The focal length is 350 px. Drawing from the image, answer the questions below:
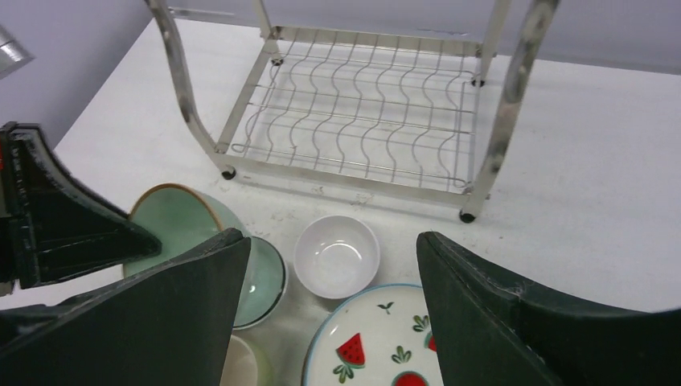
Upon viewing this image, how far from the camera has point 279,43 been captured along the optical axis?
71.6 cm

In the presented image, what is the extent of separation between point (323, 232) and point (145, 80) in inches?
20.49

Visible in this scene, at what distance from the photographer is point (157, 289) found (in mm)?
81

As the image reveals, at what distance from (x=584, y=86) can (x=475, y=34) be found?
0.212m

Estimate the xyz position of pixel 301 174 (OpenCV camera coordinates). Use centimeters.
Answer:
(-5.5, -2.6, 49.4)

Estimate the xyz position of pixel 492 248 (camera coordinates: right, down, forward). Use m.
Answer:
(0.209, 0.076, 0.480)

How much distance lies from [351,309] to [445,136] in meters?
0.325

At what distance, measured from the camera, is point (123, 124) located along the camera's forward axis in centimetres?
65.5

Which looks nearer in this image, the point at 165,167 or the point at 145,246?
the point at 145,246

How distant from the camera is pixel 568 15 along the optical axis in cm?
58.3

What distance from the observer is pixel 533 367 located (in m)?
0.065

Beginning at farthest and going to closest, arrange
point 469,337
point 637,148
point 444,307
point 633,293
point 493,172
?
point 637,148, point 633,293, point 493,172, point 444,307, point 469,337

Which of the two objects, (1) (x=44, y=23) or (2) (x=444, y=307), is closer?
(2) (x=444, y=307)

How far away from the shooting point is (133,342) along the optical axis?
0.221ft

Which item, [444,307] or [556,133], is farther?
[556,133]

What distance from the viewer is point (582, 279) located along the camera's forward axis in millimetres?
450

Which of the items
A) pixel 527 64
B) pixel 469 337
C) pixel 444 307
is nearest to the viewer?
pixel 469 337

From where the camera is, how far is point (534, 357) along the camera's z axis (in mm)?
65

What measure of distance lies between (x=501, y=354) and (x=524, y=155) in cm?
53.6

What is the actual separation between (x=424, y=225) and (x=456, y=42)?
31.9cm

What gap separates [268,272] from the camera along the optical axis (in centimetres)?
44.1

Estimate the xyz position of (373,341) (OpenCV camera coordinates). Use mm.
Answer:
(37, 165, 387)

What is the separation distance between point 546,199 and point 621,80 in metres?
0.284
